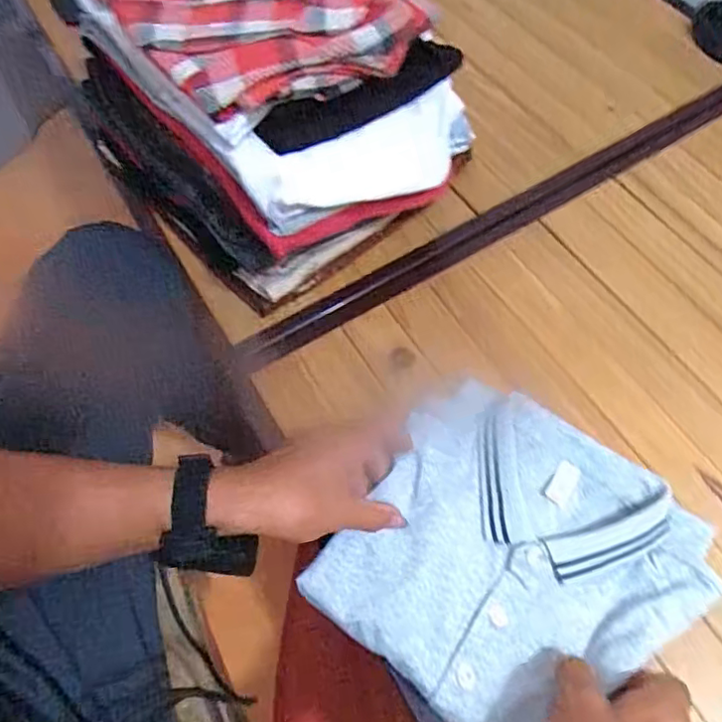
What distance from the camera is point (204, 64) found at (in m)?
0.409

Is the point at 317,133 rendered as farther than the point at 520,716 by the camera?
Yes

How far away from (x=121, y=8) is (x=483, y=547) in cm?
48.3

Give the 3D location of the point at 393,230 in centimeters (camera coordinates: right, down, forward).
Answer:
(3.5, -13.6, 60.7)

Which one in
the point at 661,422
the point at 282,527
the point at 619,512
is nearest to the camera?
the point at 282,527

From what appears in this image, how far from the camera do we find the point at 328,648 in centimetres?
82.4

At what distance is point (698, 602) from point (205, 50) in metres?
0.536

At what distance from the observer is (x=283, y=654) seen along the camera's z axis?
0.824m

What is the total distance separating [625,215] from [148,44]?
0.478m

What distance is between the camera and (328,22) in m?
0.422

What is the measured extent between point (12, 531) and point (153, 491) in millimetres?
82

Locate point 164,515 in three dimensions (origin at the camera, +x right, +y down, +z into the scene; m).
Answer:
(-0.126, 0.099, 0.392)

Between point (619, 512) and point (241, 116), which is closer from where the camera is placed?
point (241, 116)

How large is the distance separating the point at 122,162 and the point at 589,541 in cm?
58.1

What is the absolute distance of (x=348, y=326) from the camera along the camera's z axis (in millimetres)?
568

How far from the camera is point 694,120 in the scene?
2.223 feet

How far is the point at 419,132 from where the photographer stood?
496 mm

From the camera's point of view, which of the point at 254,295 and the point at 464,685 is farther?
the point at 254,295

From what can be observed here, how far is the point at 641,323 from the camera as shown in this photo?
1.934 feet

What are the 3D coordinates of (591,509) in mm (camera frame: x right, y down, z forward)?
(183, 118, 462)

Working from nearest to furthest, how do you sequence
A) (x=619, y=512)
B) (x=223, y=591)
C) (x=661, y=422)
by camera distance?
1. (x=619, y=512)
2. (x=661, y=422)
3. (x=223, y=591)

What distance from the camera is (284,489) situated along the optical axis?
0.402 m

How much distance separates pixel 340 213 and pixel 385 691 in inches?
25.54
